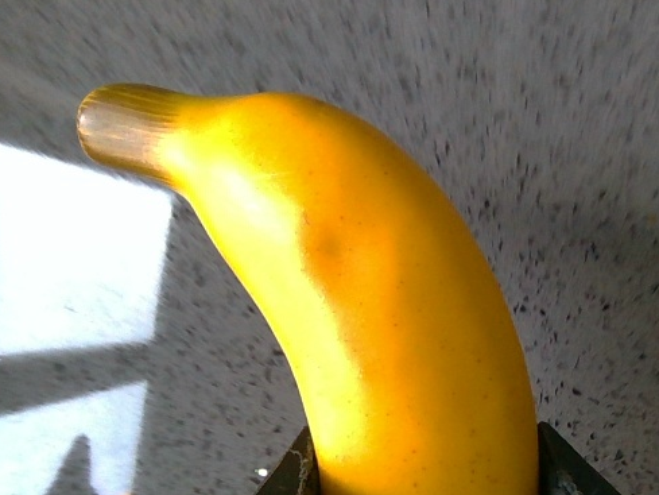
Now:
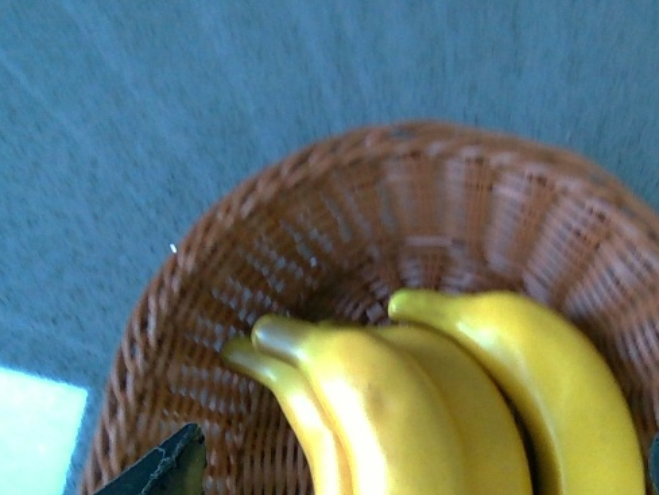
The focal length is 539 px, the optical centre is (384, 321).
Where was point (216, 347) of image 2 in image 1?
out of view
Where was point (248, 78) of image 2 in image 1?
out of view
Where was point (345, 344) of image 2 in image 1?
moved
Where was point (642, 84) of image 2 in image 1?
out of view
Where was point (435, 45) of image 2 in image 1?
out of view
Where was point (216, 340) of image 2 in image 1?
out of view
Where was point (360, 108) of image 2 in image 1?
out of view
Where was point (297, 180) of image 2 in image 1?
out of view
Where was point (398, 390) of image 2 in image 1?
moved
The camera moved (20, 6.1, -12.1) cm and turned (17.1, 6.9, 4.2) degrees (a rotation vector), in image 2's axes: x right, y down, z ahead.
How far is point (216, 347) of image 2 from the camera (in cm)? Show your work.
Match in image 1: out of view, so can't triangulate
Depth by eye ≈ 23.8 cm
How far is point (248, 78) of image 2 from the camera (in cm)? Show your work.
Match in image 1: out of view, so can't triangulate
Depth by eye ≈ 32.7 cm
